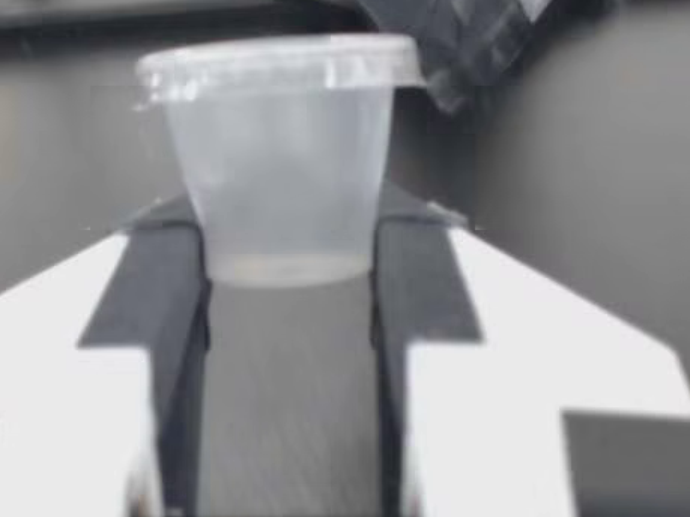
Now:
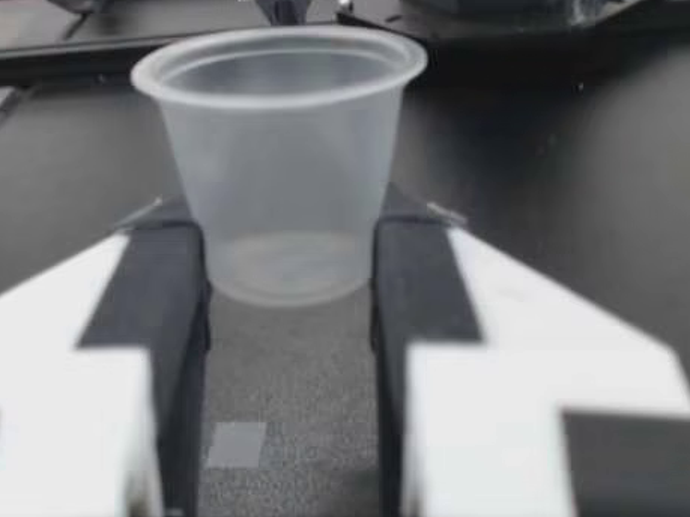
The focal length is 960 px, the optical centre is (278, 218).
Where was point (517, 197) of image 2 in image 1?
[449, 159]
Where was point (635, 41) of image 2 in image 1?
[570, 3]
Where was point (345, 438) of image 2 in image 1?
[265, 405]
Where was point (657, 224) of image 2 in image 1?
[590, 183]
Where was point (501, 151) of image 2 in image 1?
[433, 113]
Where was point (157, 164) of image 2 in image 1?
[79, 131]
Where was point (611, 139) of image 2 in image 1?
[544, 100]
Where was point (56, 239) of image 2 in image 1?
out of view
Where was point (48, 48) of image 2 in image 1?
out of view
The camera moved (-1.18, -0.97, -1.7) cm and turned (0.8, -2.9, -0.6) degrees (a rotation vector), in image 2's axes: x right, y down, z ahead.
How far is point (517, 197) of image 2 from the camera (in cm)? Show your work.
In image 1: (449, 159)
Lens distortion: small
Without the rotation = (449, 159) rotated by (-0.8, 2.9, 0.6) degrees = (500, 174)
Parallax in y = 174 - 197 = -23 px
Pixels from centre = 174 - 218 = -44 px
Depth = (focal length * move down - pixels from centre * move ahead) / parallax = (960 * (-0.97) - (-44) * (-1.7)) / (-23) = (-931.2 - 74.8) / (-23) = -1006 / (-23) = 43.7 cm
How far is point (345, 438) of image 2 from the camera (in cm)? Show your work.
In image 1: (265, 405)
Lens distortion: small
Without the rotation = (265, 405) rotated by (-0.8, 2.9, 0.6) degrees = (312, 419)
Parallax in x = 312 - 345 = -33 px
Pixels from centre = 312 - 278 = 34 px
Depth = (focal length * move right - pixels from centre * move ahead) / parallax = (960 * (-1.18) - 34 * (-1.7)) / (-33) = (-1132.8 - (-57.8)) / (-33) = -1075 / (-33) = 32.6 cm
